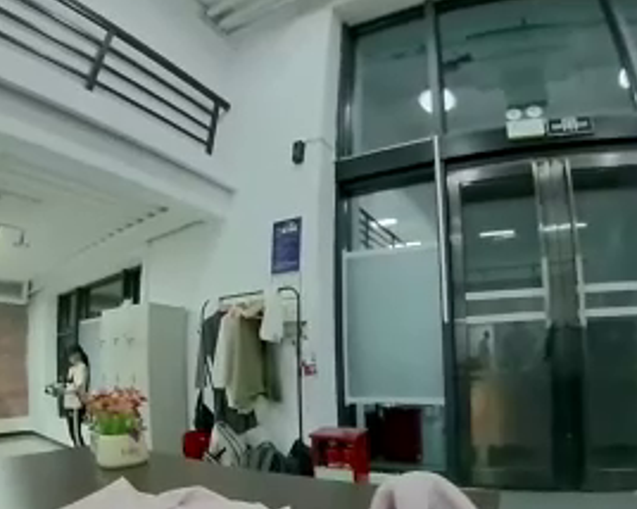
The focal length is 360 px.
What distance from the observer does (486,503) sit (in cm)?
42.4

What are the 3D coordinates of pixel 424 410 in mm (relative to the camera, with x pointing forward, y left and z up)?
(2404, -760, -1150)

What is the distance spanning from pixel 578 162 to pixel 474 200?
824mm

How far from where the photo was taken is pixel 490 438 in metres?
2.020

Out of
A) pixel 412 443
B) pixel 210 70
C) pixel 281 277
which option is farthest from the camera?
pixel 210 70

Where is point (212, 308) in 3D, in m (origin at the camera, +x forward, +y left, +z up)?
(3.027, 0.887, -0.420)

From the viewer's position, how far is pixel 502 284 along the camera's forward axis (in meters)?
2.270

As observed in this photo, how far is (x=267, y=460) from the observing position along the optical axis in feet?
6.813

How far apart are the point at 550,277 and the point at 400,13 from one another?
10.327 feet

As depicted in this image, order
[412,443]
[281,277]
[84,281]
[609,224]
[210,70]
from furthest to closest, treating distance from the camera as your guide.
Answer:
[84,281] > [210,70] > [281,277] > [412,443] > [609,224]

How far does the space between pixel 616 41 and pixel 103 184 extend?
4.238 metres

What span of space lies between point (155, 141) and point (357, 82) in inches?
77.21

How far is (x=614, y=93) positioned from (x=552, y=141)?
76.5 centimetres

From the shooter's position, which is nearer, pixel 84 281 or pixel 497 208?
pixel 497 208

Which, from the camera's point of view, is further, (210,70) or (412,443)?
(210,70)

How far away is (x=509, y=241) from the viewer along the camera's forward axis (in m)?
2.319

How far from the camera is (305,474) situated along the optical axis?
7.202 feet

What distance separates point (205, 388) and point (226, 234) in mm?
1403

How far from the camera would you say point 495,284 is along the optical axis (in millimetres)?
2299

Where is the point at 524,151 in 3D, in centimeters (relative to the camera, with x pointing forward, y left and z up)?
(240.5, -146.4, 83.7)

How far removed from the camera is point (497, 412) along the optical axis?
6.710 ft

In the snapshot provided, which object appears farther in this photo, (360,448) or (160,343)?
(160,343)

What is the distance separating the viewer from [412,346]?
256.6cm
